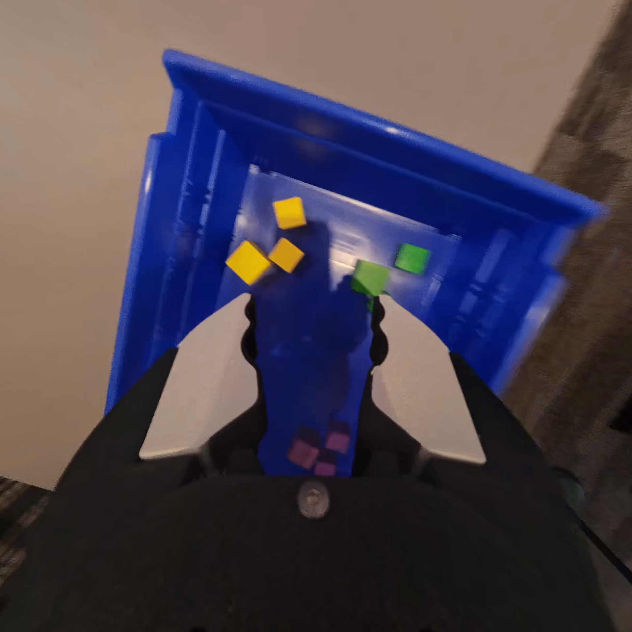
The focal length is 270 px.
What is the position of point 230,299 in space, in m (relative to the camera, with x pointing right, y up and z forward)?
(-0.079, 0.015, 0.243)

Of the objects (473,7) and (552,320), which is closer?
(473,7)

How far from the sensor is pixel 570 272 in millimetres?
937

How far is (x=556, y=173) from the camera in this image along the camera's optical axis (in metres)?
0.865

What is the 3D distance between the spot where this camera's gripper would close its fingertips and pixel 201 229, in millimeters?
101

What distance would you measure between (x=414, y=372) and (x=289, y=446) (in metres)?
0.240

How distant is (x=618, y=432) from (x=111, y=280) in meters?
1.711

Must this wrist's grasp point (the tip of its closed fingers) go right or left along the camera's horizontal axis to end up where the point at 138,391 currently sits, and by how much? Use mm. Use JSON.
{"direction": "left", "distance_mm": 49}

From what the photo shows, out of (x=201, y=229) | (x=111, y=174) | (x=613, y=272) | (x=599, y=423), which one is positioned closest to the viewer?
(x=201, y=229)

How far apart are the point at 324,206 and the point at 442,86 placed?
122 mm

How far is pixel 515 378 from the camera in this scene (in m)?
1.037

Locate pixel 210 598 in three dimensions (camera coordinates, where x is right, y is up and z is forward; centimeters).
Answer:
(-1.5, -4.1, 3.8)

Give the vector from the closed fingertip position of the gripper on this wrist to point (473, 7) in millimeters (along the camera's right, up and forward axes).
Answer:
(111, 208, 44)

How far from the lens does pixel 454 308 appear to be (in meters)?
0.200

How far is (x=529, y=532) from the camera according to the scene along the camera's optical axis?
4.9 centimetres

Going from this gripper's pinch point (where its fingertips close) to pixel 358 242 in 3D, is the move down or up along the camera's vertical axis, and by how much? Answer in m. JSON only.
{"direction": "up", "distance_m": 0.054}

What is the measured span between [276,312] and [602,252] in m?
1.246

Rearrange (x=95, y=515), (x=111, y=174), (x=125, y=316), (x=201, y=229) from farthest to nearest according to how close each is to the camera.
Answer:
(x=111, y=174), (x=201, y=229), (x=125, y=316), (x=95, y=515)

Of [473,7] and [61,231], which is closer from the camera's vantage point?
[473,7]

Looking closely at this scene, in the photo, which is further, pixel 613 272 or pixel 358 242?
pixel 613 272

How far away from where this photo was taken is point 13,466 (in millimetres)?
300

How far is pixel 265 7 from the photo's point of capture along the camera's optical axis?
0.630 ft

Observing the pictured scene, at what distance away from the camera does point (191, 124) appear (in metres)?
0.140

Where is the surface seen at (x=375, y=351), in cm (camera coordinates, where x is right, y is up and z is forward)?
(2.4, -1.4, 10.5)

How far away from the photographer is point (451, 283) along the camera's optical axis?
21.4cm

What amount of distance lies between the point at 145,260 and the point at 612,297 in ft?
4.618

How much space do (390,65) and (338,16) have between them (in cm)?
4.9
